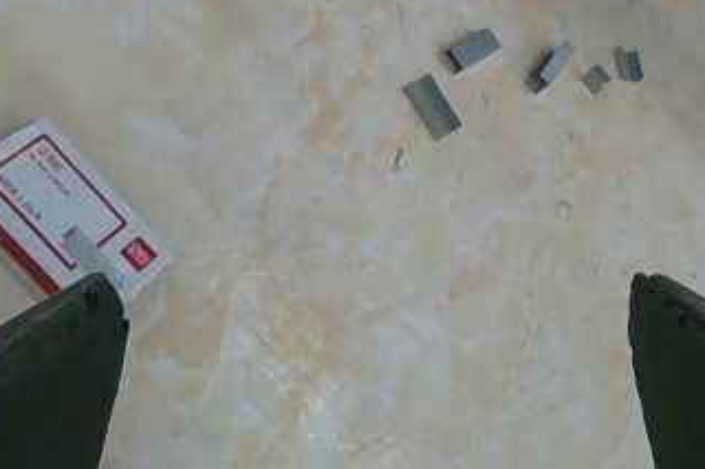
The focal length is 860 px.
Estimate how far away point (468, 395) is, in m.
0.360
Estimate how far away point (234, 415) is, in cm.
30.8
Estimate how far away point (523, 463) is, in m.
0.362
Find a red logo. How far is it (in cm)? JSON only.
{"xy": [137, 252], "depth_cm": 29.8}
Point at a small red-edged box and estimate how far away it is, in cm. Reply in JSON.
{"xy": [36, 192], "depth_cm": 28.7}
